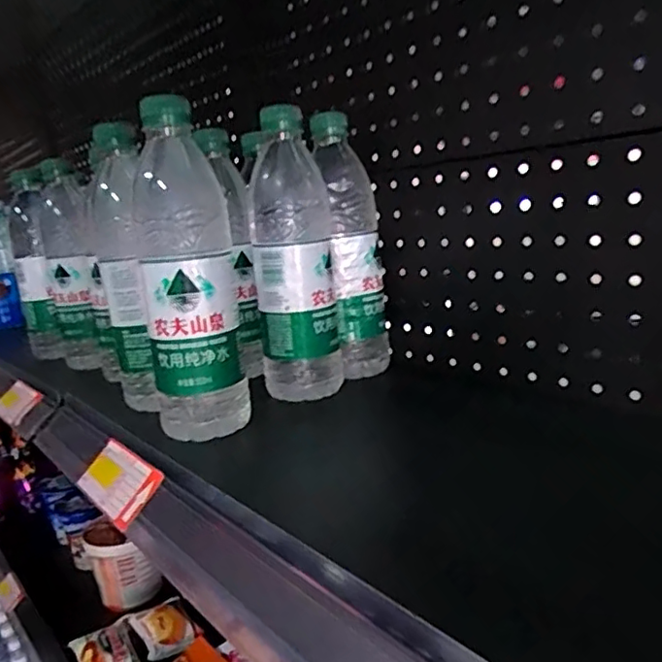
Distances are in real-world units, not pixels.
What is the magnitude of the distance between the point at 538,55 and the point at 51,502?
3.226ft

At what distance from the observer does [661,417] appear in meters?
0.37

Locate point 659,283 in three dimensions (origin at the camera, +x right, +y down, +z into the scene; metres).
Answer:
(0.196, -0.028, 0.355)

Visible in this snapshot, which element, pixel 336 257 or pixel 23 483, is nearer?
pixel 336 257

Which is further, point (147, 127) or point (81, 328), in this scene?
point (81, 328)

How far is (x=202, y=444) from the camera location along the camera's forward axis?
405mm

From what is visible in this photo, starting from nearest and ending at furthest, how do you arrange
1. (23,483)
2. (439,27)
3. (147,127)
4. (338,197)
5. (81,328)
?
(147,127) → (439,27) → (338,197) → (81,328) → (23,483)

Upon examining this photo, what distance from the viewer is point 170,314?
0.38 meters

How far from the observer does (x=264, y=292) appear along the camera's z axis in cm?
45.1

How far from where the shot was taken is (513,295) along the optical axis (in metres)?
0.44

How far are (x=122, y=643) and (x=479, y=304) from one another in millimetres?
623

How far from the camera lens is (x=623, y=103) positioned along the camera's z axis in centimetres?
35.0

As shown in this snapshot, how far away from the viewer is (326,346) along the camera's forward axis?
1.524 ft

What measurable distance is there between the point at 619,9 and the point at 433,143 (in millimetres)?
152

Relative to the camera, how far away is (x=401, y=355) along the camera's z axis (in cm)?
53.0

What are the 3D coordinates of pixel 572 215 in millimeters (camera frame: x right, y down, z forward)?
(158, -76, 390)

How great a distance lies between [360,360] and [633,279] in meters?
0.22

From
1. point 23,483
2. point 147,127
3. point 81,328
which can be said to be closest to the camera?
point 147,127

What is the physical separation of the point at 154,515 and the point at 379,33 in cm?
39.8

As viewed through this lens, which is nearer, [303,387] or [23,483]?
[303,387]

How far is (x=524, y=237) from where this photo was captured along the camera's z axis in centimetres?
41.8

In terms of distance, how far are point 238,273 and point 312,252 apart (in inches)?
4.05

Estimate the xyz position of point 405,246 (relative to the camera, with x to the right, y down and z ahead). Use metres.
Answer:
(0.063, -0.072, 0.503)
